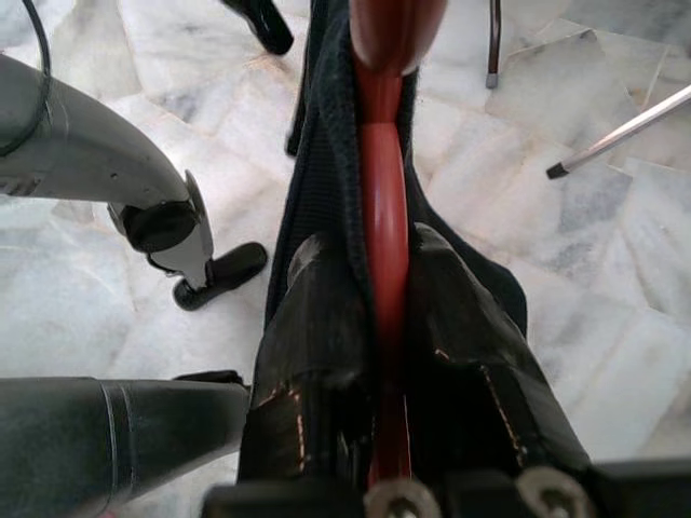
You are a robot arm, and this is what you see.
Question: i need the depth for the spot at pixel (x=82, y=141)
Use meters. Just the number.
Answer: 0.331

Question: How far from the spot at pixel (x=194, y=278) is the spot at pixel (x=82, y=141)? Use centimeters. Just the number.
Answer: 41.3

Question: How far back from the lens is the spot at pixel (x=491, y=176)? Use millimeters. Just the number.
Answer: 899

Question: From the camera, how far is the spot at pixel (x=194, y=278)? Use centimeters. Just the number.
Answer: 72.0

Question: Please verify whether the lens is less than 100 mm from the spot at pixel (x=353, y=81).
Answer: yep

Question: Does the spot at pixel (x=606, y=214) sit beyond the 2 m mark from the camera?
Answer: nope

